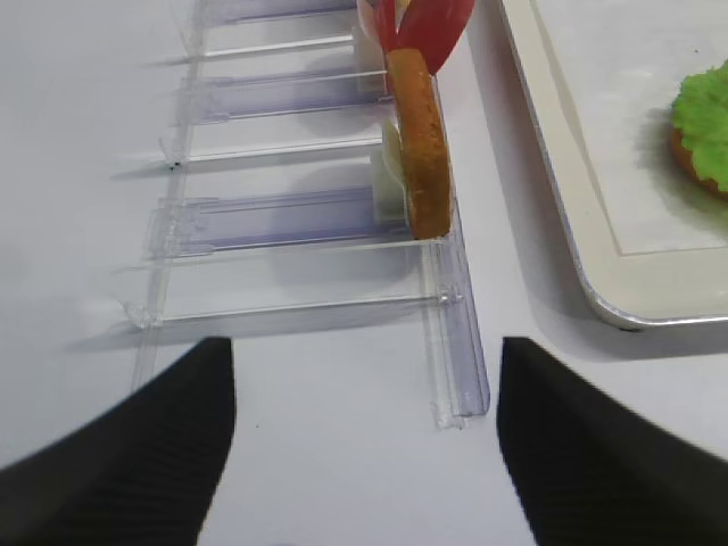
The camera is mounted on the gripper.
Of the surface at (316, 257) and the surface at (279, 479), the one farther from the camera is the surface at (316, 257).
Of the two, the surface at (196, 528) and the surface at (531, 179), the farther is the surface at (531, 179).
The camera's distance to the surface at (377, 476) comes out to 25.9 cm.
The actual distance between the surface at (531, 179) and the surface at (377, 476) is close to 19.6 cm.
